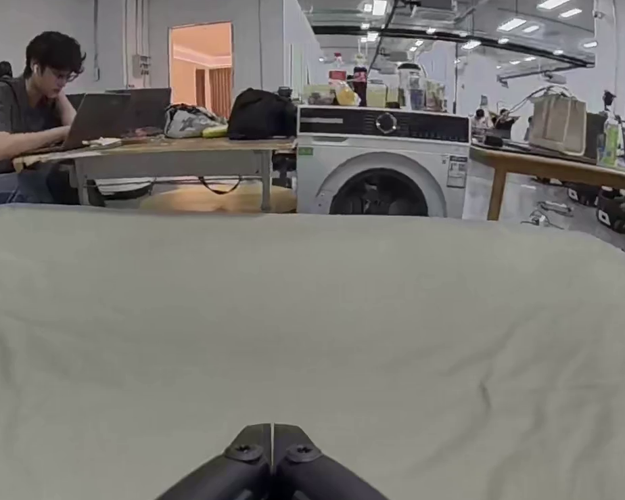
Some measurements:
the spot at (519, 241) observed depth ... 3 feet
the spot at (353, 111) camera distance ... 4 feet
viewer distance to the spot at (155, 116) ... 5 feet
3D dist the spot at (519, 241) to the spot at (155, 116) ... 5 feet
